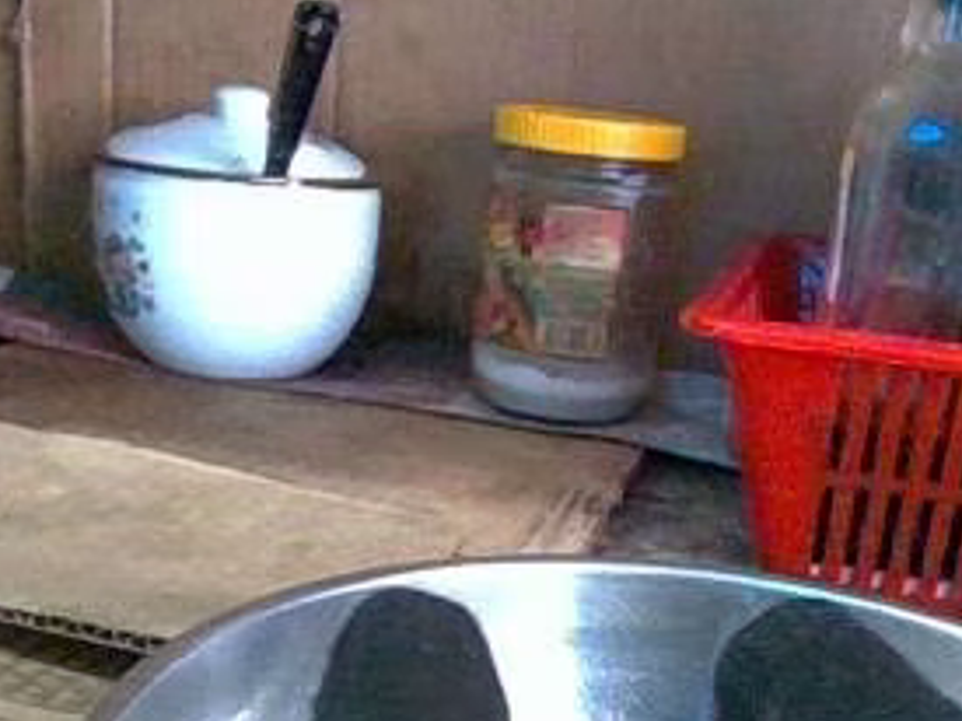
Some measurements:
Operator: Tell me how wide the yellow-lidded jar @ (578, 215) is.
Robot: 2.9 in.
